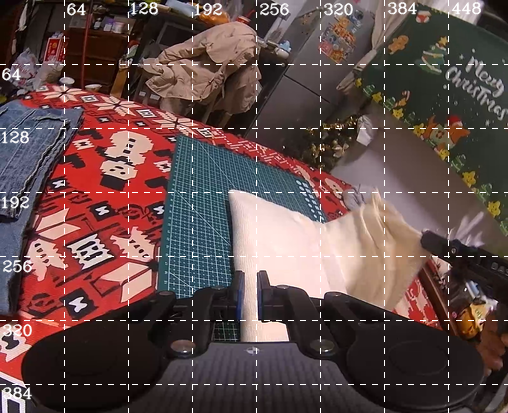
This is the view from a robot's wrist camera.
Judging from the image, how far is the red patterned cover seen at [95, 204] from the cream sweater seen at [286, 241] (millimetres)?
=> 224
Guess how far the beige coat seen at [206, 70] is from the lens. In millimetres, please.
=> 865
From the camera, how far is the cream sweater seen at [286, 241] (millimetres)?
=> 284
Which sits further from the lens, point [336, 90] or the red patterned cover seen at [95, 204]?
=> point [336, 90]
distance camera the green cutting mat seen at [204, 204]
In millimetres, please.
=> 298
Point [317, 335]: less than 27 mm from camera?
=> No
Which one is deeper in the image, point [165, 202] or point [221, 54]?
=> point [221, 54]
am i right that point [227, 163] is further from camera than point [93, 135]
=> Yes
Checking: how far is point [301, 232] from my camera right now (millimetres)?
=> 313
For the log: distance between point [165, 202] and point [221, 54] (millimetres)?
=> 873
